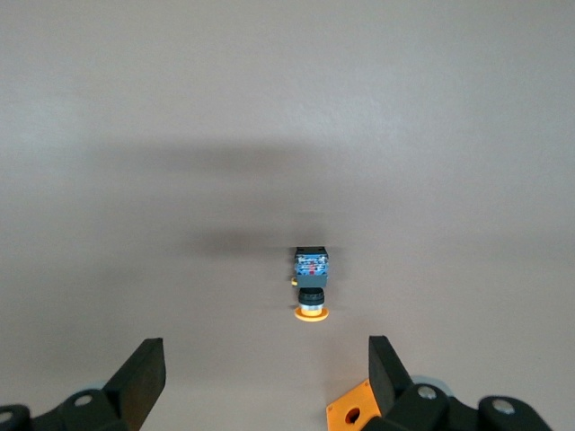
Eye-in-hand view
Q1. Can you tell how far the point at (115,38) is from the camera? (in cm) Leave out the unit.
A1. 35.7

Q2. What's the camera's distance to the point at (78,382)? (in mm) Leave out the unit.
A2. 448

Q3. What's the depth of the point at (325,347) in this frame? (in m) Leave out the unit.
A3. 0.431

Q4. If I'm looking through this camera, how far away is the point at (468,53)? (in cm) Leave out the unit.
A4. 35.3

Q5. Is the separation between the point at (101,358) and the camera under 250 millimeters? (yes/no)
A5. no

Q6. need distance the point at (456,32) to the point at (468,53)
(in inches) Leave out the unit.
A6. 0.9

